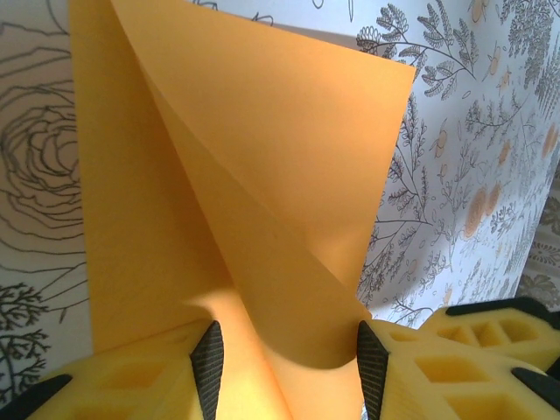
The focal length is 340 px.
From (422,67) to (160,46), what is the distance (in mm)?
110

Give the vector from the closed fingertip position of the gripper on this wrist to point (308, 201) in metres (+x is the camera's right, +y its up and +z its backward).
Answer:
(0.006, 0.037, -0.011)

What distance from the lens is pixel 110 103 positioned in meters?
0.061

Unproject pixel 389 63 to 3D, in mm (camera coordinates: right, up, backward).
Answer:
(36, 49, -113)

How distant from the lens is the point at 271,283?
9.5 cm

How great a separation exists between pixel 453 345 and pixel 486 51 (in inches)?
6.79

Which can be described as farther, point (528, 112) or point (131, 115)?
point (528, 112)

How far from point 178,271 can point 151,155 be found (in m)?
0.028

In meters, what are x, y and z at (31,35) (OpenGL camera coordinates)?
(-0.038, 0.026, -0.051)

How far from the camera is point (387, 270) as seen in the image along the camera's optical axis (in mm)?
166

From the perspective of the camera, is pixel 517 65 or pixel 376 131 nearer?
pixel 376 131

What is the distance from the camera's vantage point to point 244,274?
0.091 m

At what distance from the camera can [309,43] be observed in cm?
8.8

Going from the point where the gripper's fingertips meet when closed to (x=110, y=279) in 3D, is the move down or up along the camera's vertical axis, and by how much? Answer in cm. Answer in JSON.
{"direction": "up", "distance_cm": 2.0}

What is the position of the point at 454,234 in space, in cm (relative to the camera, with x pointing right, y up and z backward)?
(11.5, -1.6, -22.7)

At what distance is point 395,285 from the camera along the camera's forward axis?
178 millimetres

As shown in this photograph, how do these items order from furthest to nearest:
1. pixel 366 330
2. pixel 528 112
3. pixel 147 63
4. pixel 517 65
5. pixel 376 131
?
pixel 528 112 → pixel 517 65 → pixel 376 131 → pixel 366 330 → pixel 147 63

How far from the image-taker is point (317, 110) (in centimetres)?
9.6

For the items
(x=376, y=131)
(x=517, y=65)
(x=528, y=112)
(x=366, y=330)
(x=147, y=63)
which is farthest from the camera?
(x=528, y=112)

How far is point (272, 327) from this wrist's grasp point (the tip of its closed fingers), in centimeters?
0.9

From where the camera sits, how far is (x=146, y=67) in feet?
0.207

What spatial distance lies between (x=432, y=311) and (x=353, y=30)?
8.09 inches

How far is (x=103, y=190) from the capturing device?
0.064 m

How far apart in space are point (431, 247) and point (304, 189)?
13.2cm

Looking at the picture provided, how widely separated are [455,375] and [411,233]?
0.366ft

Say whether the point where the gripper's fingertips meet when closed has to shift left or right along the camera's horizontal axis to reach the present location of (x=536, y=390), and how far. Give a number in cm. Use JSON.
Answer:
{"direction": "right", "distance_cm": 4.1}

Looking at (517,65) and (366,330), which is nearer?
(366,330)
